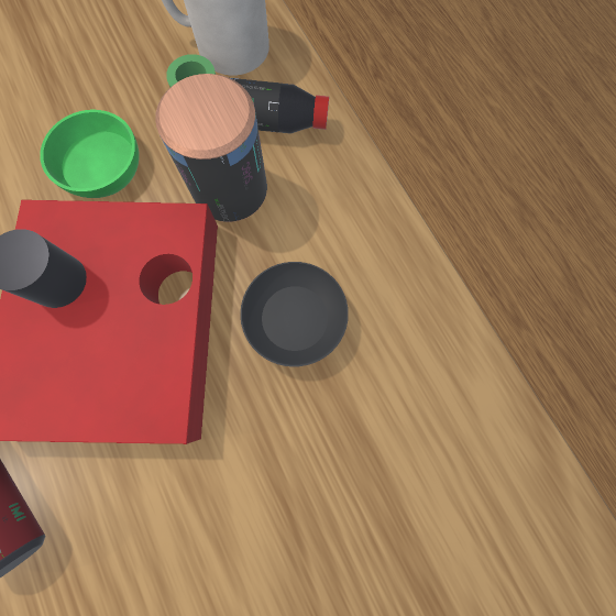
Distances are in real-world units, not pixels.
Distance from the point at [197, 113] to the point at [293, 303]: 17.0cm
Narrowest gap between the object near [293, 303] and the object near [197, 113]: 6.5cm
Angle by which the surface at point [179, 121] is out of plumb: 90°
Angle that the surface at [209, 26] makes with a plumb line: 0°
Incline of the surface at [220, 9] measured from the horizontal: 90°
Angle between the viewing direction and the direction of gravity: 14°
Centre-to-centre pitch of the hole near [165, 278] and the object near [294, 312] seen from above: 10.9cm
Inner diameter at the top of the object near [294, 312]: 9.0cm
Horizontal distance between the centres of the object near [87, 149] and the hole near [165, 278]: 16.5cm
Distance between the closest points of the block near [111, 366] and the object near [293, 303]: 3.2cm
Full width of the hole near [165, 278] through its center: 4.4cm
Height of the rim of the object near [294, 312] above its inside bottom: 2.2cm
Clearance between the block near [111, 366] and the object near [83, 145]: 2.0cm
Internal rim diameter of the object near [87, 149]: 8.4cm
